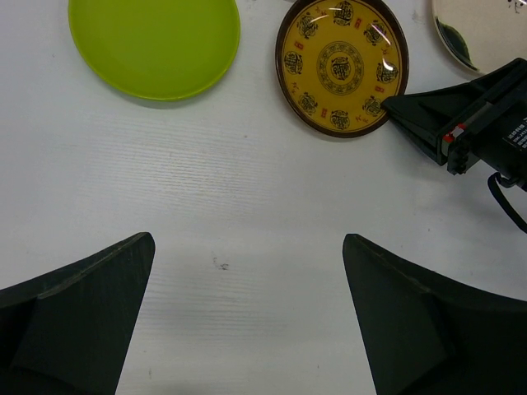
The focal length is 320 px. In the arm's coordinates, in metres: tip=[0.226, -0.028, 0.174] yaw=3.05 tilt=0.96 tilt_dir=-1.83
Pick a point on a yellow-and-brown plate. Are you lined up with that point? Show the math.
Yellow-and-brown plate: at (342, 49)
Spot straight below the gripper: (215, 230)
Offset right in the image ≈ 0.132 m
Offset up in the image ≈ 0.193 m
Image right, in the arm's axes = (cos(yaw), sin(yaw)) = (cos(3.05), sin(3.05)) = (-0.996, 0.091)
Image up, in the arm's axes = (-sin(yaw), cos(yaw)) = (-0.091, -0.996)
Move = offset right × image right + offset up × image up = 0.132 × (-0.996, 0.091) + 0.193 × (-0.091, -0.996) = (-0.149, -0.180) m
New position = tip + move = (0.226, -0.028) + (-0.149, -0.180) = (0.077, -0.208) m
Length of the move = √((-0.149)² + (-0.180)²) = 0.234 m
Lined up (within 0.02 m)? 0.234 ≥ 0.02, so no
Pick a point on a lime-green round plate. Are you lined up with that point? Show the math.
Lime-green round plate: at (158, 49)
Spot straight below the gripper: (215, 230)
Offset right in the image ≈ -0.058 m
Offset up in the image ≈ 0.171 m
Image right, in the arm's axes = (cos(yaw), sin(yaw)) = (cos(3.05), sin(3.05)) = (-0.996, 0.091)
Image up, in the arm's axes = (-sin(yaw), cos(yaw)) = (-0.091, -0.996)
Move = offset right × image right + offset up × image up = -0.058 × (-0.996, 0.091) + 0.171 × (-0.091, -0.996) = (0.042, -0.176) m
New position = tip + move = (0.226, -0.028) + (0.042, -0.176) = (0.268, -0.204) m
Length of the move = √(0.042² + (-0.176)²) = 0.181 m
Lined up (within 0.02 m)? 0.181 ≥ 0.02, so no
